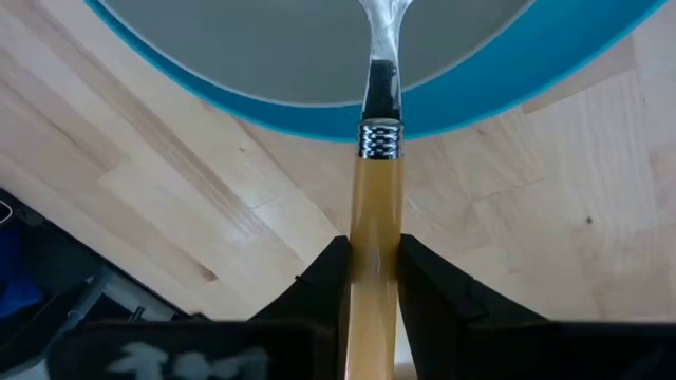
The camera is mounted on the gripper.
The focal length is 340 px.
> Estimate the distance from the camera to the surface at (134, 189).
25.8 cm
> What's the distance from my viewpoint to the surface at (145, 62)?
19.1 cm
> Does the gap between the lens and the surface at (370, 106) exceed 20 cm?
no
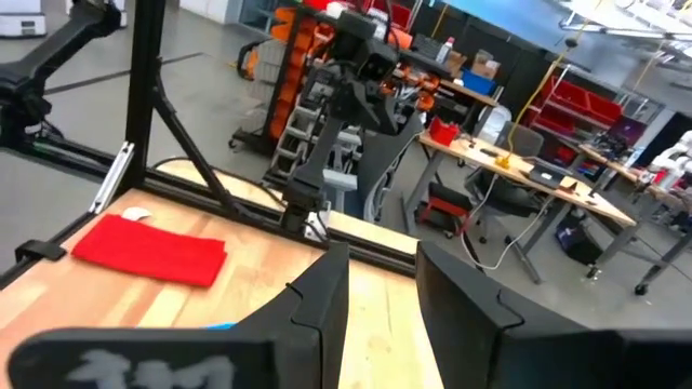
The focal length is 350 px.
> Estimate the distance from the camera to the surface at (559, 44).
445.2 cm
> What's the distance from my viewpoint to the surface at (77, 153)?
75.8 cm
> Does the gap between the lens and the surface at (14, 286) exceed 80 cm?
no
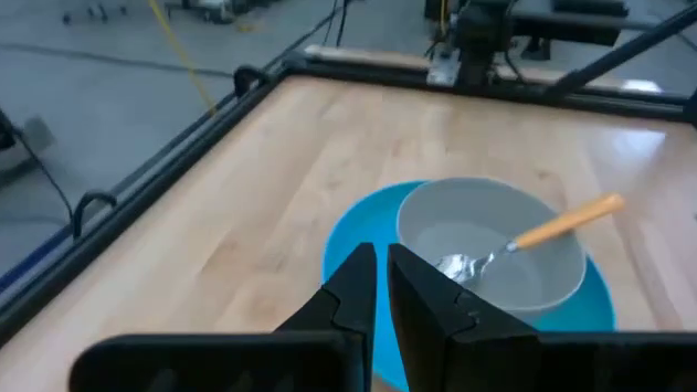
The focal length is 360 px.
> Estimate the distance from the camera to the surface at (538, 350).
3.5 cm
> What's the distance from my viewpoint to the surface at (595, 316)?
28.6 cm
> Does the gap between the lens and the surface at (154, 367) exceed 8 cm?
no
